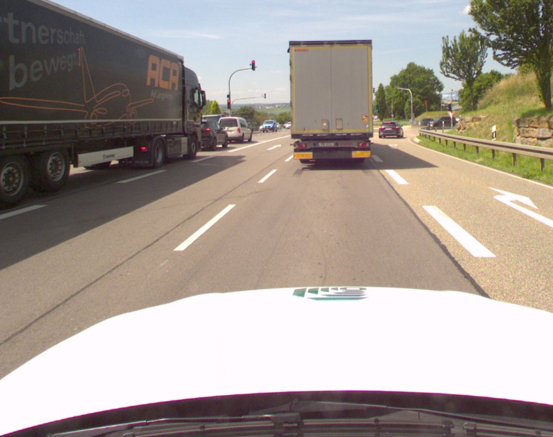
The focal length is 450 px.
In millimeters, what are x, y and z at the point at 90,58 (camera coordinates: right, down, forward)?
(-4306, -3668, 10504)

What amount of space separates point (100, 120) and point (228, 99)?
28.5 metres

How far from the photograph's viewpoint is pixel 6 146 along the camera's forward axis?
8.38 meters

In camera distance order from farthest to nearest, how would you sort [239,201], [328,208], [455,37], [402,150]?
[455,37] → [402,150] → [239,201] → [328,208]

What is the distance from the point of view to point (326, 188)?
1025cm

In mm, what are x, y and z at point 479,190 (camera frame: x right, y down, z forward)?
(4355, -556, 9414)

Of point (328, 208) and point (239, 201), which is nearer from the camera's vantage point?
point (328, 208)

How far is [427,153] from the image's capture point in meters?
20.0

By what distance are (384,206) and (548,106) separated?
13.8 meters

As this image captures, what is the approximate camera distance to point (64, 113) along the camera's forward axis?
9875 mm

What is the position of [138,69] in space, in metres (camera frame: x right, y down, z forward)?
(-4.05, -4.32, 13.23)

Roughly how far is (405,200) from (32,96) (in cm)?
745

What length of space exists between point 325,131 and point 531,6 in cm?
921

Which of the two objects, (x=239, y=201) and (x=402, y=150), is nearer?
(x=239, y=201)

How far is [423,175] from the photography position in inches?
479

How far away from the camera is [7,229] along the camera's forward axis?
7.24 metres

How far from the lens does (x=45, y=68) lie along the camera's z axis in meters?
9.11

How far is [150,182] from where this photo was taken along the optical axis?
11.9m

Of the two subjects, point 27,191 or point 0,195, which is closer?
point 0,195

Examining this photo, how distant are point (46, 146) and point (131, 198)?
1998 millimetres

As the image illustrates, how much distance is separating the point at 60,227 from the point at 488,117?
24405 millimetres

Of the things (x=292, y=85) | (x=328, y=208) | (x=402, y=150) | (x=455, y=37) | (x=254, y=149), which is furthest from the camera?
(x=455, y=37)

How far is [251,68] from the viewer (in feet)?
125
